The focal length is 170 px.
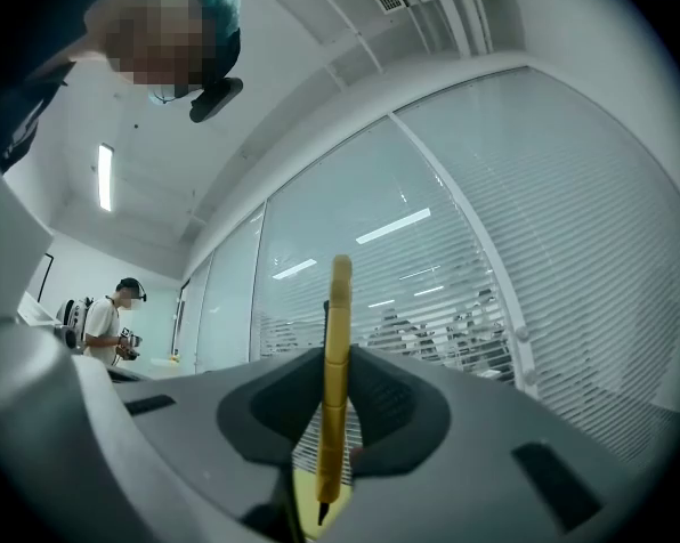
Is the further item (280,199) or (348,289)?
(280,199)

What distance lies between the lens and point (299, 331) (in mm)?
691

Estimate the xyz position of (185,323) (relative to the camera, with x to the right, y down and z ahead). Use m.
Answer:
(-2.086, 0.732, 1.822)

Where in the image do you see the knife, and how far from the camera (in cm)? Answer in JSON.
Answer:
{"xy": [336, 374], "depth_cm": 9.8}

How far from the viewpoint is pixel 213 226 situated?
208.4 cm

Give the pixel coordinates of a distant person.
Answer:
[112,315]

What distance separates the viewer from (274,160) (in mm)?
1497

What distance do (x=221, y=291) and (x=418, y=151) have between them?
161.7 cm

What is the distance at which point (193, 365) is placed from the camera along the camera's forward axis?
1303 millimetres

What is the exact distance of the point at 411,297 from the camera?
48.7cm

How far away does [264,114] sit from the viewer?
4.424 feet

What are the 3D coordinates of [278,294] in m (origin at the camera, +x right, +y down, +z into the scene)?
(-0.303, 0.118, 0.826)

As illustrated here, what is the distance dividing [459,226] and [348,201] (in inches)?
18.53

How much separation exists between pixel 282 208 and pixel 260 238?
10.08 inches

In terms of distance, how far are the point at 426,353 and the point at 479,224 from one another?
39.5cm

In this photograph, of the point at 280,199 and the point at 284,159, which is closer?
the point at 280,199

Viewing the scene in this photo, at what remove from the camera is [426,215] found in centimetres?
52.2

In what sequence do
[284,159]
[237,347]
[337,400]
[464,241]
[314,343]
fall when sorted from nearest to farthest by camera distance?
[337,400] → [464,241] → [314,343] → [237,347] → [284,159]

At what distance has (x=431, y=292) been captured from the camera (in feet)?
1.498
